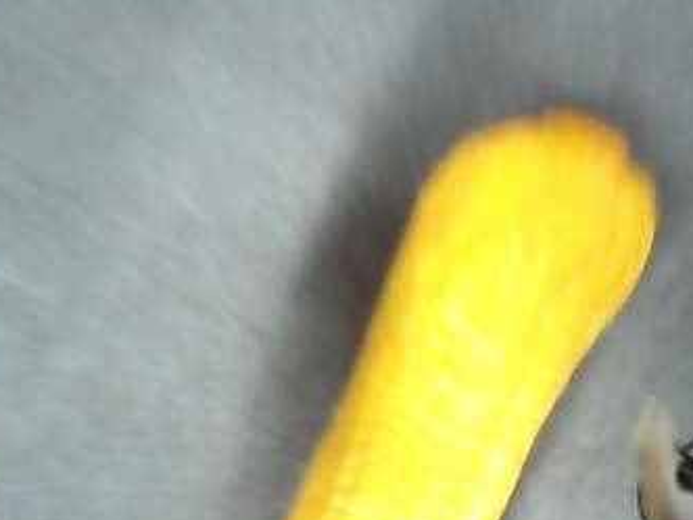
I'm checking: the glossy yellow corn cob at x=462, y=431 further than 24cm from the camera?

no

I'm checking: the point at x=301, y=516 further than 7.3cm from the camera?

yes

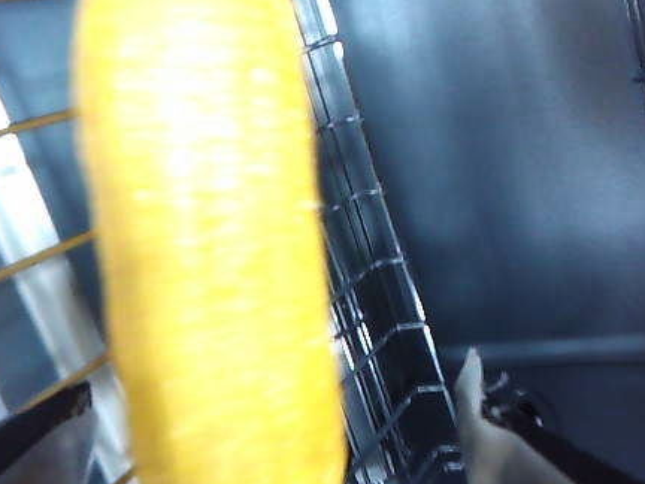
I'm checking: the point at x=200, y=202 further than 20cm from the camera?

no

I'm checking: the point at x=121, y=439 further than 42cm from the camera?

no

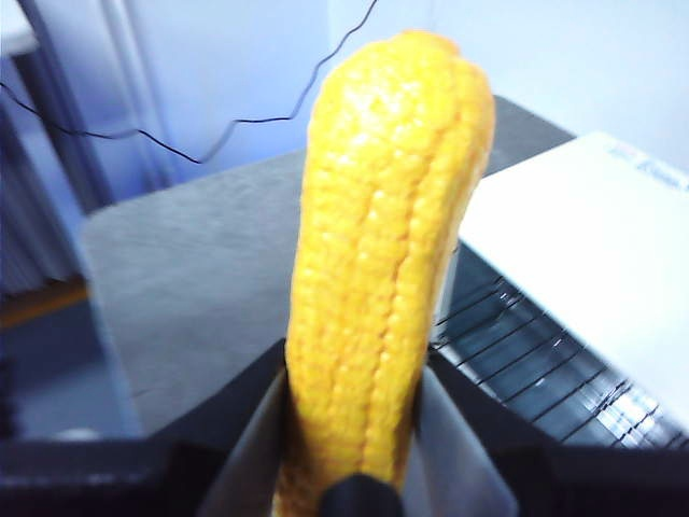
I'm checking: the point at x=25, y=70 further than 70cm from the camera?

yes

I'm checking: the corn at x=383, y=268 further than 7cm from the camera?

yes

